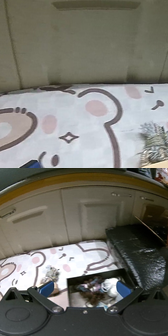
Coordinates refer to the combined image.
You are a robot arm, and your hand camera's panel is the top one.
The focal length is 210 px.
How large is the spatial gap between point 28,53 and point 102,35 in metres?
0.164

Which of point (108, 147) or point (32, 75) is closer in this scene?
point (108, 147)

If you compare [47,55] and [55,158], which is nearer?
[55,158]

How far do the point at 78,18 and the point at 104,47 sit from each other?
0.295 ft

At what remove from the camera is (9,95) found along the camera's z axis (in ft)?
1.523

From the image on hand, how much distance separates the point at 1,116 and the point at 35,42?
0.174 metres

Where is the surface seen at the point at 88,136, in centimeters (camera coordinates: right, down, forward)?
(0.8, 9.9, 37.9)

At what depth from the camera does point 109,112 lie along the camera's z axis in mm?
428

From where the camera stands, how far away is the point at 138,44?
1.455 feet

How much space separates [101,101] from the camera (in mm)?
449

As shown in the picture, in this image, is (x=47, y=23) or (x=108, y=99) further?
(x=108, y=99)

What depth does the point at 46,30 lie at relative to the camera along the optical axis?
0.402 m

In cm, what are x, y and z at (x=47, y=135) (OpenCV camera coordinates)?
(-7.2, 9.6, 38.3)

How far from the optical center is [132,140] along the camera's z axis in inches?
14.63

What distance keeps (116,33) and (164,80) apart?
197mm

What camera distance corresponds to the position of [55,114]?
42.4 cm

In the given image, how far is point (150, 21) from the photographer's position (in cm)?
40.6
